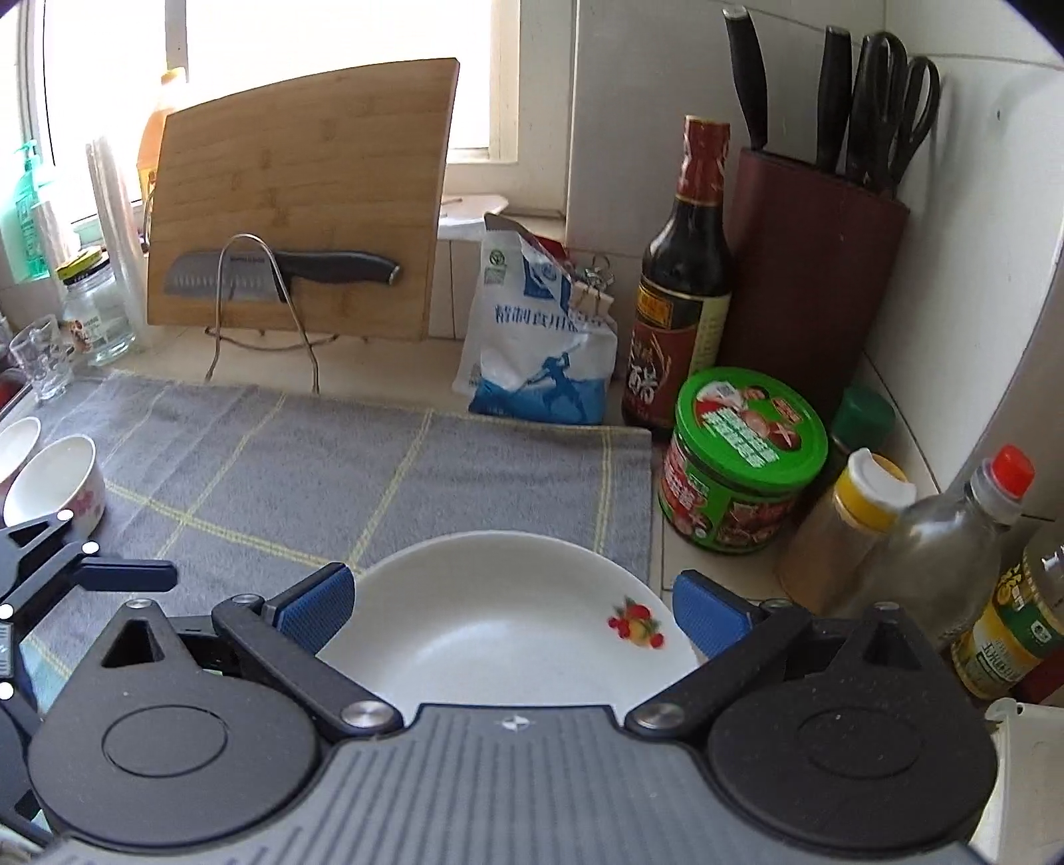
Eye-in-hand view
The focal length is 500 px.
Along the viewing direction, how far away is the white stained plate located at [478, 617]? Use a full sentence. From the viewpoint of this photo, the white stained plate located at [478, 617] is 24.9 cm away.
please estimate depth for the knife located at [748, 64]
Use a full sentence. The distance between the camera and the knife located at [748, 64] comes out to 21.3 cm.
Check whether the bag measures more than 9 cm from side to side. yes
